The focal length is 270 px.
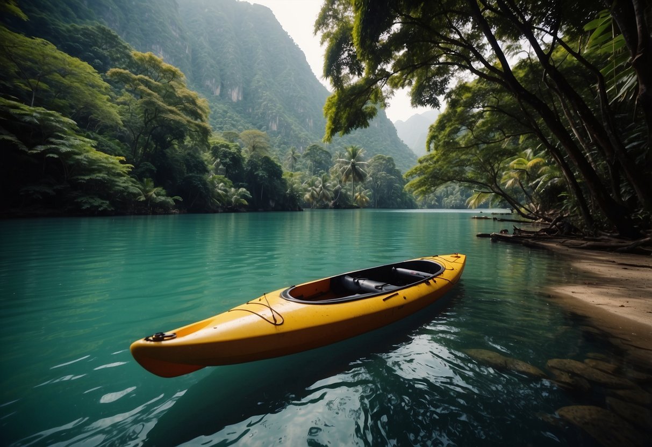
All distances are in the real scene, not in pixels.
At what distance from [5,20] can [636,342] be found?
1649 inches

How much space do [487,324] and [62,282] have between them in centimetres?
796

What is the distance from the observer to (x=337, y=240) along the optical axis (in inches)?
507

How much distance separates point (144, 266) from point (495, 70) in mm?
10640

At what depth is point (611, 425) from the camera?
2145 mm

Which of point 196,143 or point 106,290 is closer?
point 106,290

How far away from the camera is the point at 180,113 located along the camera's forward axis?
2744 centimetres

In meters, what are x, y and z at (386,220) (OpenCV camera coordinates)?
(6.12, -0.35, 27.55)

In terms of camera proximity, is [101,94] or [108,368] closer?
[108,368]

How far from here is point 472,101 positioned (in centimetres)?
1049

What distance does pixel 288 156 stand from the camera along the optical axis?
64.9 meters

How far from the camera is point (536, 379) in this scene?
9.08 feet

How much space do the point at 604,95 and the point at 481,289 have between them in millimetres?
5357

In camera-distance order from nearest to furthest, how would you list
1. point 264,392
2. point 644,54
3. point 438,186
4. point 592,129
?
point 264,392
point 644,54
point 592,129
point 438,186

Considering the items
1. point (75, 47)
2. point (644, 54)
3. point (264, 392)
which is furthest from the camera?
point (75, 47)

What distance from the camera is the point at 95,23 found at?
4003 centimetres

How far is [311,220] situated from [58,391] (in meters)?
22.9

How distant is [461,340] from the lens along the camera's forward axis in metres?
3.61

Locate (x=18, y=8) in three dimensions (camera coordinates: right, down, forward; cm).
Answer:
(-1728, -1205, 1521)

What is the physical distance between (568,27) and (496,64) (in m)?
3.06

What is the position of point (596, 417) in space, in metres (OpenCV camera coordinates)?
(2.22, 1.59, 2.22)

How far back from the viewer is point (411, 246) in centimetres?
1120
